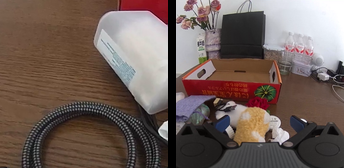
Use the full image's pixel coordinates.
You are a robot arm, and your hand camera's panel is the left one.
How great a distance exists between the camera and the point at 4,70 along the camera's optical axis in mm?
226

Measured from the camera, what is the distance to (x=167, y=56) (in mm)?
163

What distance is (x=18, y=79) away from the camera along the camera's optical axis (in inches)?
8.57

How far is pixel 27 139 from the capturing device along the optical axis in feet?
0.537

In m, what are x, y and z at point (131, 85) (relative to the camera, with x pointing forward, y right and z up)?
(0.176, 0.035, -0.001)

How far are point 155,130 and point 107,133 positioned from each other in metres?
0.036

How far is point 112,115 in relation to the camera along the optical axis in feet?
0.567

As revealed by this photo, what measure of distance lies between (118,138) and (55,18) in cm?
18.1

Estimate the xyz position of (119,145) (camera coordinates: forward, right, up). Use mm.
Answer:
(170, 26, -45)

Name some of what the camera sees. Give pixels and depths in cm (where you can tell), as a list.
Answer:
- white plastic case (141, 56): 16.7 cm
- coiled braided cable (90, 152)

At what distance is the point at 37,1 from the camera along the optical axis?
0.326 meters

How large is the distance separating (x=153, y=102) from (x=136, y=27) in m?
0.063

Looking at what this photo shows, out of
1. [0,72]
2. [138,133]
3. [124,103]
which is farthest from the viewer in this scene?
[0,72]

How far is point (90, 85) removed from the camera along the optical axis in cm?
21.1

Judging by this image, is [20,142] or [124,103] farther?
[124,103]

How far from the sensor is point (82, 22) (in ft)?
0.928

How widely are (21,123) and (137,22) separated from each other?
0.125m
